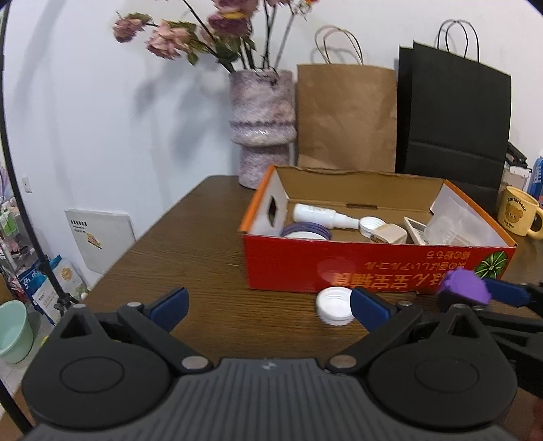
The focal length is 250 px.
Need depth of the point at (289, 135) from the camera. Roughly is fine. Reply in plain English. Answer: In this image, the depth of the point at (289, 135) is roughly 47 centimetres.
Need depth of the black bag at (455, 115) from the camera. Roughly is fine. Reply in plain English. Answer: In this image, the depth of the black bag at (455, 115) is roughly 36 centimetres.
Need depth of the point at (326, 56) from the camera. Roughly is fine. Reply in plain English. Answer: In this image, the depth of the point at (326, 56) is roughly 45 centimetres.
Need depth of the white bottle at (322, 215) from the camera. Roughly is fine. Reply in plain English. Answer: In this image, the depth of the white bottle at (322, 215) is roughly 36 centimetres.
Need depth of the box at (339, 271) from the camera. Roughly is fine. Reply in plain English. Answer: In this image, the depth of the box at (339, 271) is roughly 24 centimetres.
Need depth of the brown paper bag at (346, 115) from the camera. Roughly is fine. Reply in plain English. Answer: In this image, the depth of the brown paper bag at (346, 115) is roughly 45 centimetres.
